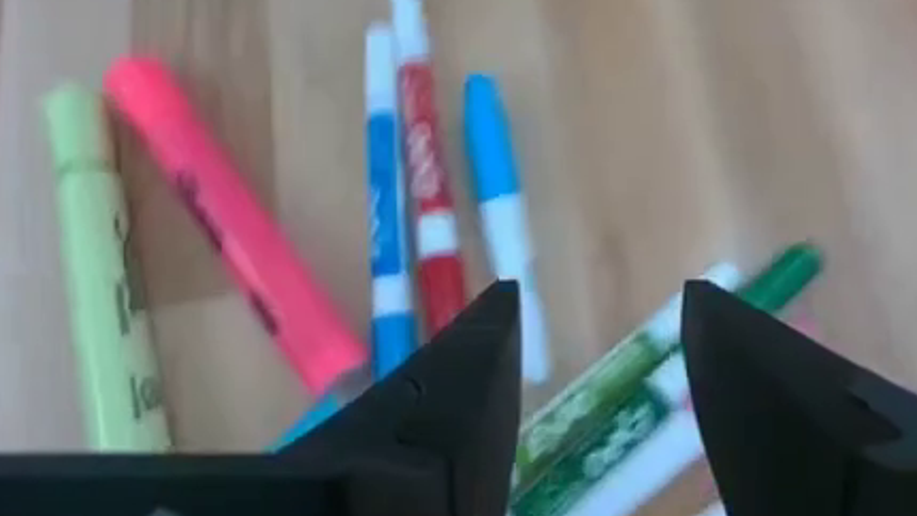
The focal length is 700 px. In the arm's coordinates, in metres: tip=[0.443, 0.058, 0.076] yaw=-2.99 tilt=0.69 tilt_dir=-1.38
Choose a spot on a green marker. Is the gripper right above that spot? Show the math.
Green marker: pixel (640, 367)
Where the gripper would land: (583, 356)
Gap right in the picture: about 0.015 m
Gap up in the picture: about -0.003 m
Picture right, in the arm's axes = (cos(yaw), sin(yaw)) = (cos(-2.99), sin(-2.99)) = (-0.989, -0.151)
Picture up, in the arm's axes = (-sin(yaw), cos(yaw)) = (0.151, -0.989)
Move = gap right * picture right + gap up * picture up = 0.015 * (-0.989, -0.151) + (-0.003) * (0.151, -0.989) = (-0.015, 0.001) m
New position = tip + move = (0.443, 0.058) + (-0.015, 0.001) = (0.428, 0.059) m
Distance to move = sqrt((-0.015)^2 + 0.001^2) = 0.015 m
Lined up (within 0.02 m)? 0.015 < 0.02, so yes
